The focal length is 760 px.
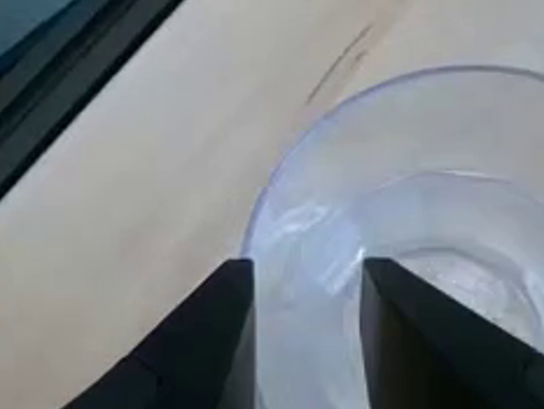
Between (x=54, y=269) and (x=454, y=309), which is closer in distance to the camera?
(x=454, y=309)

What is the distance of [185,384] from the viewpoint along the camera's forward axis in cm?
6.8

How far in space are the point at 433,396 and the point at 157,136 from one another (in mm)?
142

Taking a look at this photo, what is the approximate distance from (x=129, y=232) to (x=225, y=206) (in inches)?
1.05

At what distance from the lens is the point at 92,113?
0.205 meters

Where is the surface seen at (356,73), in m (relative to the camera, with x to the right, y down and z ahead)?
(0.024, -0.038, 0.220)

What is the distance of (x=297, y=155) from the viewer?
0.211 meters

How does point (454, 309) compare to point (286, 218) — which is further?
point (286, 218)

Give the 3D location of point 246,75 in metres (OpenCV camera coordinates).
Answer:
(-0.007, -0.037, 0.214)

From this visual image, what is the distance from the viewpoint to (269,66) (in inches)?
8.52

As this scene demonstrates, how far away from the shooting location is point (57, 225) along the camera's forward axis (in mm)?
199

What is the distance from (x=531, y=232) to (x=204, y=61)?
4.15 inches

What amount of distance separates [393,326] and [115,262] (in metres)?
0.123

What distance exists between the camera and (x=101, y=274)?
0.198 m

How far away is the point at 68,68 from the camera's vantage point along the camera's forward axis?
0.208 meters

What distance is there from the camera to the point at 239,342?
0.079 m

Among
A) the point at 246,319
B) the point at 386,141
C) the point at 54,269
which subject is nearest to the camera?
the point at 246,319

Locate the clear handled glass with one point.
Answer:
(500, 288)
